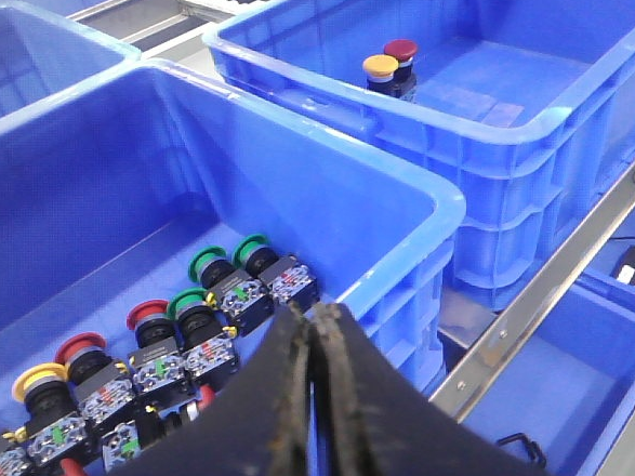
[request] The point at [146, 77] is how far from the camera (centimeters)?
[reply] 45
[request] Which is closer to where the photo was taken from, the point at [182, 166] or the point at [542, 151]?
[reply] point at [542, 151]
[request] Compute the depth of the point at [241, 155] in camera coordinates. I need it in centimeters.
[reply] 41
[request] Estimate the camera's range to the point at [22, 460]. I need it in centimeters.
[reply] 35
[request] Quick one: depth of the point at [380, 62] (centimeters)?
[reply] 58
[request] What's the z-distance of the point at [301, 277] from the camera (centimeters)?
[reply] 42
